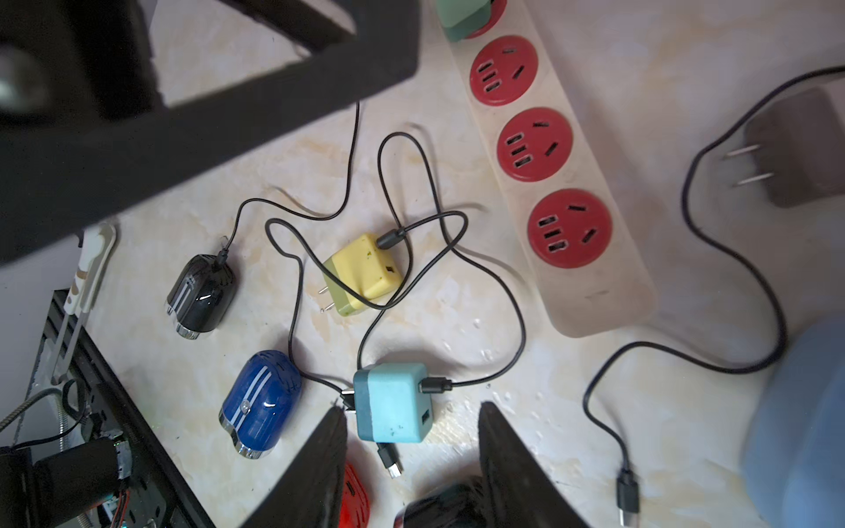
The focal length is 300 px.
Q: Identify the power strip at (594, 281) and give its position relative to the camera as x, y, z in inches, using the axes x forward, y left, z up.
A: 5.6, -3.5, -0.5
